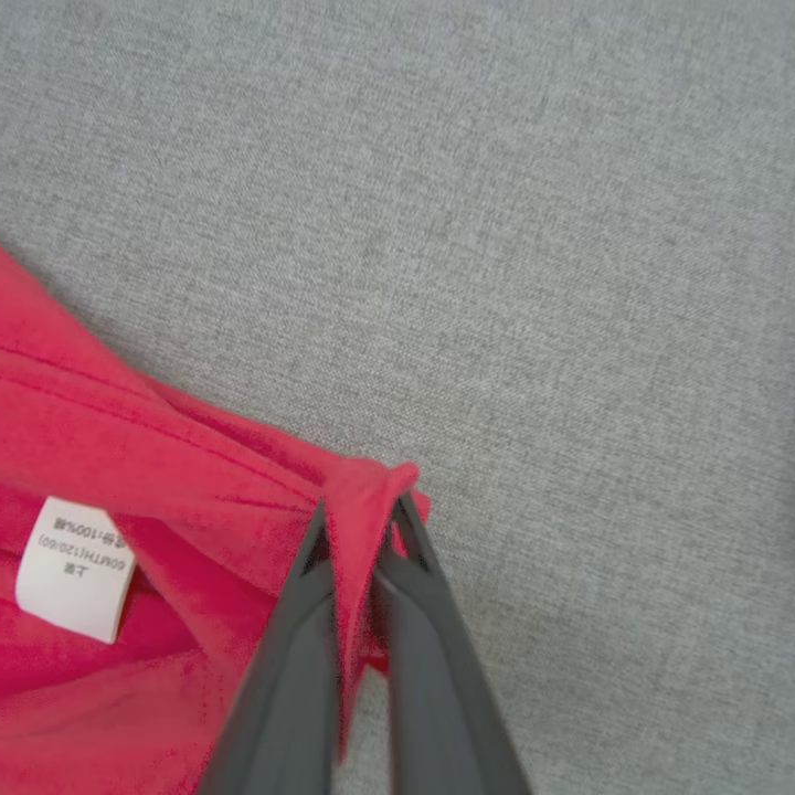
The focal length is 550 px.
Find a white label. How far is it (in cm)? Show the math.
Location: (78, 559)
Edge pixels: (61, 626), (93, 507)
Apparent size = sqrt((93 - 61)^2 + (626 - 507)^2) = 123 px
True size ≈ 2.8 cm
Distance from the camera = focal length * true size / apparent size = 550 * 2.8 / 123 = 12.5 cm
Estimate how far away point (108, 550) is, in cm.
12.2
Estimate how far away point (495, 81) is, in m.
0.15
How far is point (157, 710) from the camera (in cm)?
12.0
